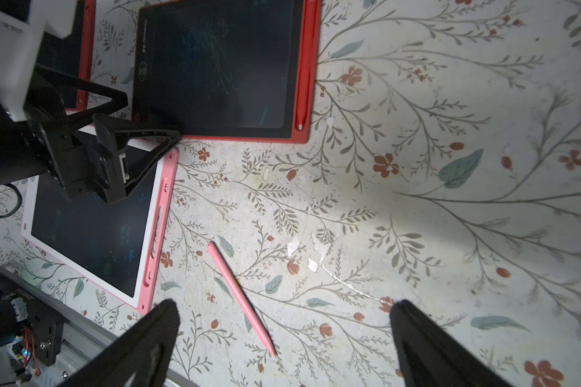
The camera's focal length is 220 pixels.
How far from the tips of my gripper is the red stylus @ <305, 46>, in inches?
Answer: 7.7 inches
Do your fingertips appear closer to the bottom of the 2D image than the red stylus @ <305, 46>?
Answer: yes
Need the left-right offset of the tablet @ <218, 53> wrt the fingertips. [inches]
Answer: left: 2.9 inches
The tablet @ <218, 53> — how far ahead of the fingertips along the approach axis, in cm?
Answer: 19.9 centimetres
